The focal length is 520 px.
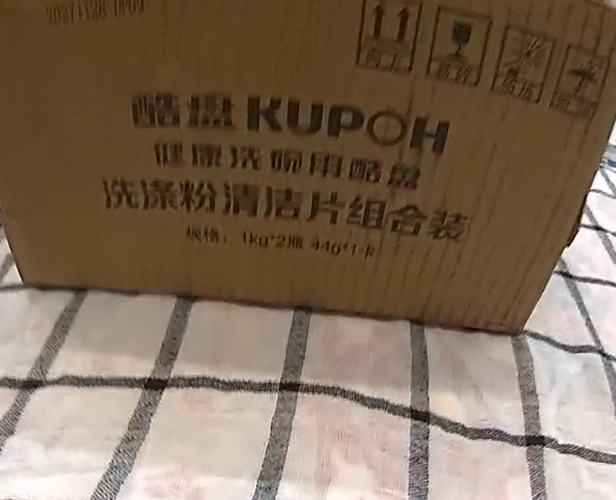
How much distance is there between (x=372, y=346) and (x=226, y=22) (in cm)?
13.6

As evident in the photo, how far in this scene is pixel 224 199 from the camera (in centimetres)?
18.4

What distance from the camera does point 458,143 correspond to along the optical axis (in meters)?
0.17

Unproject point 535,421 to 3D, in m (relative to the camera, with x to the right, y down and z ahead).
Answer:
(0.094, 0.063, 0.188)

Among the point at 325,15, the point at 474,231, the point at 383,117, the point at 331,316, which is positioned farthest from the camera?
the point at 331,316

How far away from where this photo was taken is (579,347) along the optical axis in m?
0.23

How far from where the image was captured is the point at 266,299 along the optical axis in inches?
8.52

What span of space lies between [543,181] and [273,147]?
0.310ft

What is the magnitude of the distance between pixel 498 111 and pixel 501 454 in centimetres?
12.1

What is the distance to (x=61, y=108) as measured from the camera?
161mm

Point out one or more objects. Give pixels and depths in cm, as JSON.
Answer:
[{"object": "brown cardboard box", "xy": [289, 139], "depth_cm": 16.9}]

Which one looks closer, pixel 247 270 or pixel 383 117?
pixel 383 117

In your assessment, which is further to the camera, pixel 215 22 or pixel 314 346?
pixel 314 346

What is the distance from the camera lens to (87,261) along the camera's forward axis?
20.4 cm

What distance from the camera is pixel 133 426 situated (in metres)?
0.17

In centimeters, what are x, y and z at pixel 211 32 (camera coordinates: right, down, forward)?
(-2.6, -6.7, 14.6)

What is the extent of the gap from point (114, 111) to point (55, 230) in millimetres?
63

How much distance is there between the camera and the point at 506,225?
0.18m
